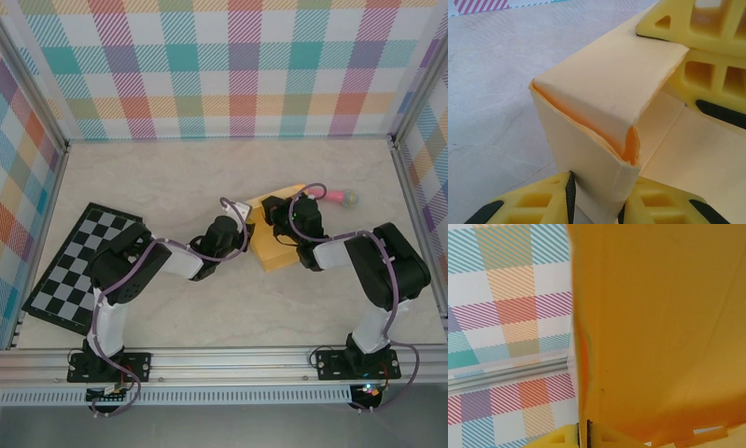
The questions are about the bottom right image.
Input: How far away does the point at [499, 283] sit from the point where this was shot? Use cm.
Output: 50.1 centimetres.
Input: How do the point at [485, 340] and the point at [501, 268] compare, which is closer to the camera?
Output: The closer one is the point at [501, 268].
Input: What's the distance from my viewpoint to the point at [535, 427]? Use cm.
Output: Around 75.2 centimetres.
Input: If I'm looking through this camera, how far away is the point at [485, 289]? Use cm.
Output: Its depth is about 50.5 centimetres.
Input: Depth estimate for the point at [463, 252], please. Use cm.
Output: Roughly 42.1 centimetres from the viewpoint.
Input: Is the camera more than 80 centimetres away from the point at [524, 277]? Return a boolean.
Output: False
